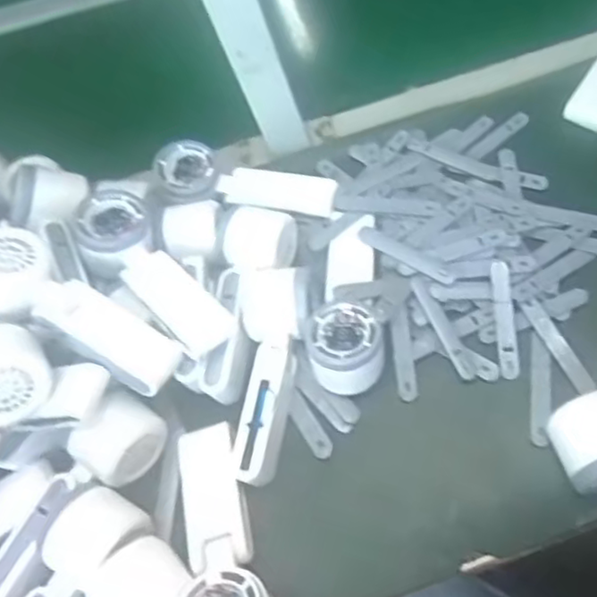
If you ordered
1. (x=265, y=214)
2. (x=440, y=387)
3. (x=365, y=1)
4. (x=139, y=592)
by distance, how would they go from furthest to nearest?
(x=365, y=1), (x=265, y=214), (x=440, y=387), (x=139, y=592)

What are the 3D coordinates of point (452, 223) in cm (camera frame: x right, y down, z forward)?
(13.4, -6.5, 55.7)

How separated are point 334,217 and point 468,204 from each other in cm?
12.1

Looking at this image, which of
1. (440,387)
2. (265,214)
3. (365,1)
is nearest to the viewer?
(440,387)

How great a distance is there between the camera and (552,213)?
0.55 meters

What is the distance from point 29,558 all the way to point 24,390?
11.4cm

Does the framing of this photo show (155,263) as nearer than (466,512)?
No

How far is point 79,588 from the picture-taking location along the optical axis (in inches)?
19.45

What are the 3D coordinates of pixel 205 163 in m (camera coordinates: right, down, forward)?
(-0.083, -0.124, 0.615)

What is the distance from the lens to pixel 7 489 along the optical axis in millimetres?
548

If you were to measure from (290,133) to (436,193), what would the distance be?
0.15m

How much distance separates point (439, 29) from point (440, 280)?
0.75 metres

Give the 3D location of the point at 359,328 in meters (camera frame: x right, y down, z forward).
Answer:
(0.048, 0.022, 0.508)

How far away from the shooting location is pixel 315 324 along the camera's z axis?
0.52 m

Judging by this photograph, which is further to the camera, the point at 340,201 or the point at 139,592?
the point at 340,201

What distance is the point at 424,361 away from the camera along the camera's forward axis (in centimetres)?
52.8

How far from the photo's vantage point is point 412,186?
1.953ft

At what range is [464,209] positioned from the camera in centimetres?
55.8

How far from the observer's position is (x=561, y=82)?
63.2cm

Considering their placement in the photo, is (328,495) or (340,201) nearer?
(328,495)

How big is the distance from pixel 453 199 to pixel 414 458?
0.717 ft

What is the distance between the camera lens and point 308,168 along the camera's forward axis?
2.103ft

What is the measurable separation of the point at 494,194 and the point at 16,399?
15.83 inches
